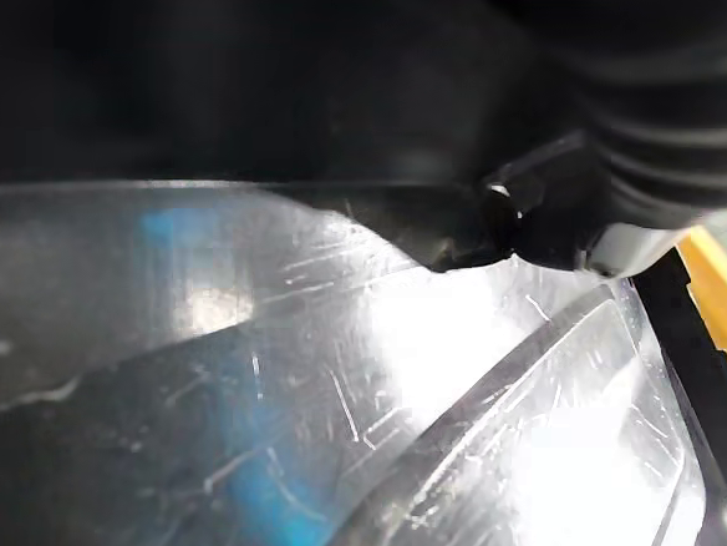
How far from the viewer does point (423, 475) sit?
9.6cm

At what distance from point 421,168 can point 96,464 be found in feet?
0.351

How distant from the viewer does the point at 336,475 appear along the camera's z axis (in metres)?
0.084

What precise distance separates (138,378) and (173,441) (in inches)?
0.60

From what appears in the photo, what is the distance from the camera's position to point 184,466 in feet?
0.259

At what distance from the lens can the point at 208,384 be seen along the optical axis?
0.280 feet

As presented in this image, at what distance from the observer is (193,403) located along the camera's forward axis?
0.273ft

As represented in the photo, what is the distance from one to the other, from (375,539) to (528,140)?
0.108 meters

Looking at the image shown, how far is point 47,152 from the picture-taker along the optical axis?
8.2cm

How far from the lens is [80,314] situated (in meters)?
0.080

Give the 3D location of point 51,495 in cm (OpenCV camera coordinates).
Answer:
(-5.6, 4.0, 6.9)

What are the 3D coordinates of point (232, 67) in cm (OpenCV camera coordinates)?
(-2.1, -3.3, 6.2)

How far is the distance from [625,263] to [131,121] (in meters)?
0.109

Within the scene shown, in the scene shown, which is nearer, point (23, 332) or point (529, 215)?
point (23, 332)

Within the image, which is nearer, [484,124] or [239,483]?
[239,483]

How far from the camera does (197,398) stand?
3.29 inches

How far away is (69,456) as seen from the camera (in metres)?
0.072

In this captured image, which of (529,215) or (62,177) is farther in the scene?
(529,215)

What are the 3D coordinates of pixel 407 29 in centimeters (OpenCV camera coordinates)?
(0.8, -4.3, 6.6)

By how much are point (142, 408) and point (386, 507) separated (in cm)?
5.9
